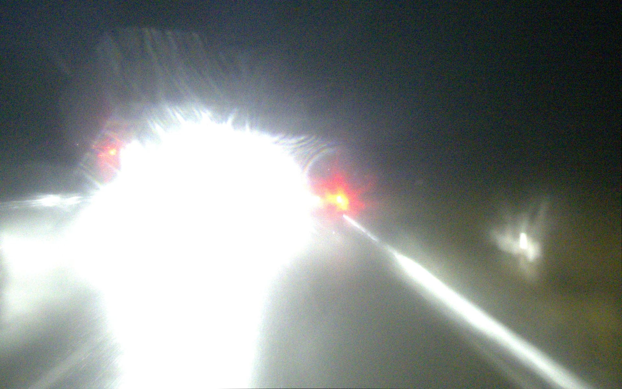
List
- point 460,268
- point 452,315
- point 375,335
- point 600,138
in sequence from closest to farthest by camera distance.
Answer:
point 375,335 < point 452,315 < point 460,268 < point 600,138

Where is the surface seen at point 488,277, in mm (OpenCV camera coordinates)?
(2232, 1069, 13842)

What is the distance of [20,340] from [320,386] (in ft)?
11.4

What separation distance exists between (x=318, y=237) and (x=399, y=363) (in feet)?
59.8

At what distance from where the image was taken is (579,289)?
12659 millimetres

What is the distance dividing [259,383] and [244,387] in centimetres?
22

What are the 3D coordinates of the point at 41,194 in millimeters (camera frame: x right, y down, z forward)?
(-10528, 173, 43749)

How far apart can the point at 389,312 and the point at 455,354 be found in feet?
9.27

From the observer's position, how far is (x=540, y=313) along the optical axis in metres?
10.7

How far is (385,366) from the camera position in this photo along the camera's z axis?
9105mm

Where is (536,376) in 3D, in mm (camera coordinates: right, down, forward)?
(1733, 1402, 8439)

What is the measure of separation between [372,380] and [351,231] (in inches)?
745

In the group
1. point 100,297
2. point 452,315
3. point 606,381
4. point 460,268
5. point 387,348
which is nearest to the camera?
point 606,381

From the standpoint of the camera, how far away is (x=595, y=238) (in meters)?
15.1

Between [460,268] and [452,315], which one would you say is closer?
[452,315]

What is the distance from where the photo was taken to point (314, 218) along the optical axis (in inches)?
1075

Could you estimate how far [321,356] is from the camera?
9516 millimetres

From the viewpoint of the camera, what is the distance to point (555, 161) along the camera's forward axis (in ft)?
78.4

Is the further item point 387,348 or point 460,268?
point 460,268

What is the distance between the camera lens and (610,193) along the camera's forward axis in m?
18.3

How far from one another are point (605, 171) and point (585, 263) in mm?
6835

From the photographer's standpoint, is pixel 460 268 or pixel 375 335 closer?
pixel 375 335

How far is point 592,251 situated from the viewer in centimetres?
1449
